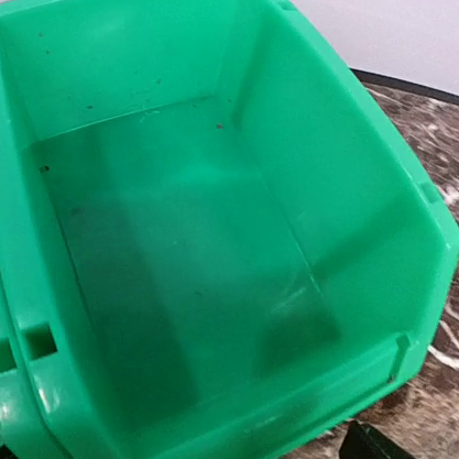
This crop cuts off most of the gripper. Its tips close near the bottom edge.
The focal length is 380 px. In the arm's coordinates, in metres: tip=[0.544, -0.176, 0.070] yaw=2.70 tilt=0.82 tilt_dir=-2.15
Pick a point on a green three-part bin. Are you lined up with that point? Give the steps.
Green three-part bin: pixel (149, 243)
Where the gripper would land if lowered vertically: (196, 453)
Offset right in the image ≈ -0.013 m
Offset up in the image ≈ 0.081 m
Image right, in the arm's axes = (cos(yaw), sin(yaw)) = (cos(2.70), sin(2.70)) = (-0.904, 0.427)
Image up, in the arm's axes = (-sin(yaw), cos(yaw)) = (-0.427, -0.904)
Move = offset right · image right + offset up · image up = -0.013 · (-0.904, 0.427) + 0.081 · (-0.427, -0.904) = (-0.023, -0.079) m
Target = tip + move = (0.544, -0.176) + (-0.023, -0.079) = (0.521, -0.255) m
Distance to move = √((-0.023)² + (-0.079)²) = 0.082 m
Lined up (within 0.02 m)? 0.082 ≥ 0.02, so no
